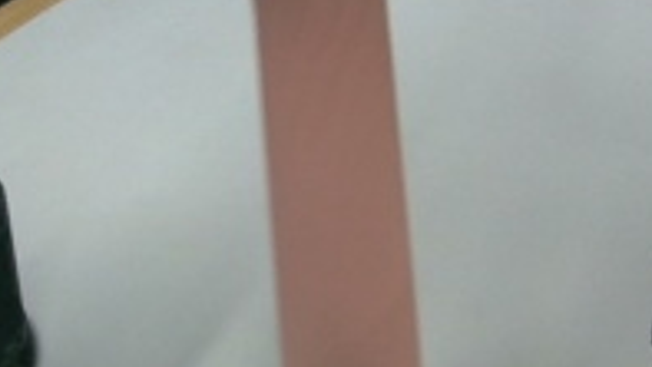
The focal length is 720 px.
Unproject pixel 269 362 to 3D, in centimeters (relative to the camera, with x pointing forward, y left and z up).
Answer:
(20.8, 1.7, -5.3)

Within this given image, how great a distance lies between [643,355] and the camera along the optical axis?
7.70 inches

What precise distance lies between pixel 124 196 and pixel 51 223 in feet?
0.10

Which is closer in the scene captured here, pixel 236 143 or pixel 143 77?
pixel 236 143

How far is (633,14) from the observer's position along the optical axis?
366mm

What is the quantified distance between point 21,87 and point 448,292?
0.913 feet

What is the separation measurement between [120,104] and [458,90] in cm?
16.4

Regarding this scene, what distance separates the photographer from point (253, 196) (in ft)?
0.91

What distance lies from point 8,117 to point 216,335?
8.28 inches

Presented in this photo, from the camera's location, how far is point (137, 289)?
24.1 cm

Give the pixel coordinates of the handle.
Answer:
(339, 209)

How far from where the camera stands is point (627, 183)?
0.842 feet

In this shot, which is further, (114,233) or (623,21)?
(623,21)

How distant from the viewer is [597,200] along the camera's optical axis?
9.90 inches

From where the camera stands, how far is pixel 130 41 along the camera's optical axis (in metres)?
0.43

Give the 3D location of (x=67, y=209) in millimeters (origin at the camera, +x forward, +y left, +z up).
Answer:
(287, 105, -11)

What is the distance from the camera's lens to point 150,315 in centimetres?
23.0

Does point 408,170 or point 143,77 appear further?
point 143,77
